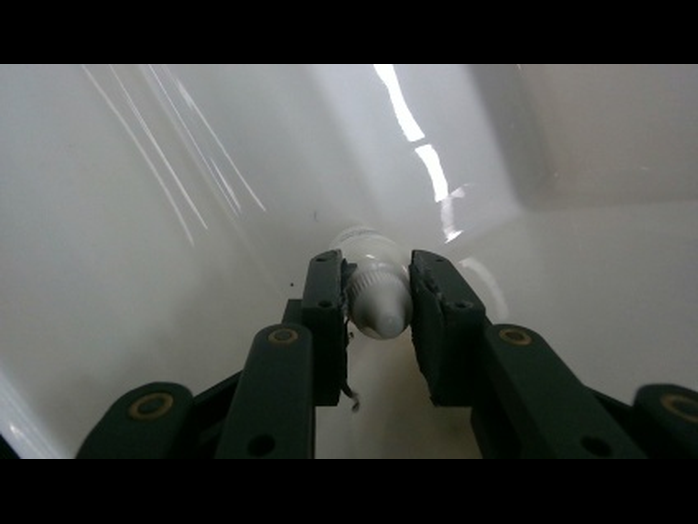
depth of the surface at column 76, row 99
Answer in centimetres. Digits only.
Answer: 15.8
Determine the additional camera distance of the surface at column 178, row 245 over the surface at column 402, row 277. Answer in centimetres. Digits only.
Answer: 7.1
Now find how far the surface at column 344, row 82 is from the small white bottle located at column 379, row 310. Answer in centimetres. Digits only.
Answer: 11.6
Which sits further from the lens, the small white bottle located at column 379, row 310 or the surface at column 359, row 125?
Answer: surface at column 359, row 125
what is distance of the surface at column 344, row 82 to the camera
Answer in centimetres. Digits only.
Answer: 16.1
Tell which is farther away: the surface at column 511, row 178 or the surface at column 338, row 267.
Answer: surface at column 511, row 178
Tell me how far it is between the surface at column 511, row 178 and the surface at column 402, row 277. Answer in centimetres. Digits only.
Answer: 10.4
